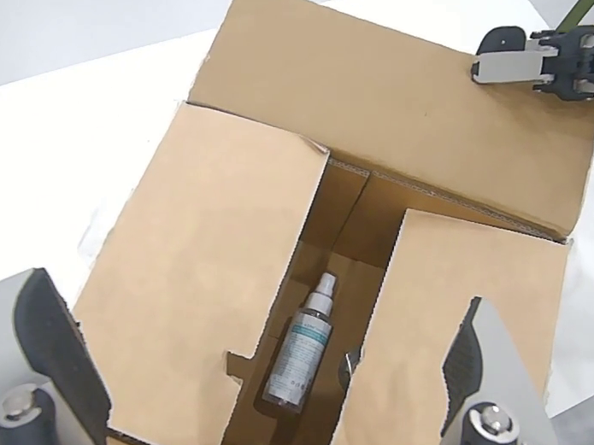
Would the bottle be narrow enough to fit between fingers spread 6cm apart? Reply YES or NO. YES
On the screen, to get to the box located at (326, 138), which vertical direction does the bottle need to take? Up
